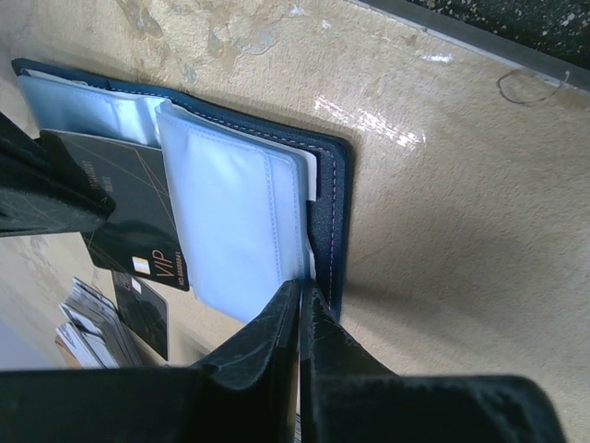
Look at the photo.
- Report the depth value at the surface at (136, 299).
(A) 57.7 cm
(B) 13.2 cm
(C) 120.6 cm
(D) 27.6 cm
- D
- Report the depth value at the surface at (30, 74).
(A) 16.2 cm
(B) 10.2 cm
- A
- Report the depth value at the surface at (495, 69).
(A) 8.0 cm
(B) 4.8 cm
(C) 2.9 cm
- A
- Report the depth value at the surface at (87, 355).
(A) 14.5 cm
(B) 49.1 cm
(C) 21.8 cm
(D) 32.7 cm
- D
